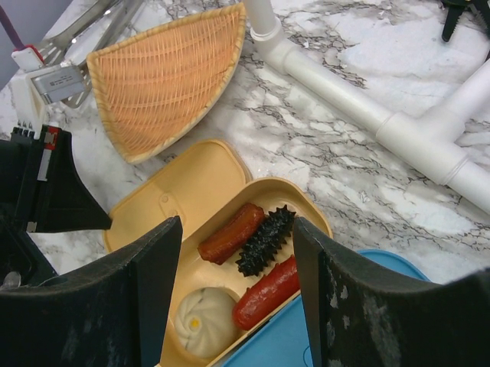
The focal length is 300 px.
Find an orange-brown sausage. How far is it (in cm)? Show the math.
Pixel: (233, 233)
Edge pixels: (204, 259), (261, 209)
Apparent span = √((261 − 204)² + (259 − 209)²) = 76 px
Real span ≈ 7.1 cm
Distance = focal length × real span ÷ apparent span = 300 × 7.1 ÷ 76 = 28.0 cm
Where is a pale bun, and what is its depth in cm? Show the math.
Pixel: (203, 321)
Edge pixels: (174, 327), (232, 319)
Apparent span = √((232 − 174)² + (327 − 319)²) = 59 px
Real span ≈ 5.3 cm
Distance = focal length × real span ÷ apparent span = 300 × 5.3 ÷ 59 = 26.9 cm
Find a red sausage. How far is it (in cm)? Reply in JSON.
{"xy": [268, 292], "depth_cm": 24.9}
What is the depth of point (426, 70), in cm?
29.4
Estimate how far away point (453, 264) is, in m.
0.240
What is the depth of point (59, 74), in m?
0.261
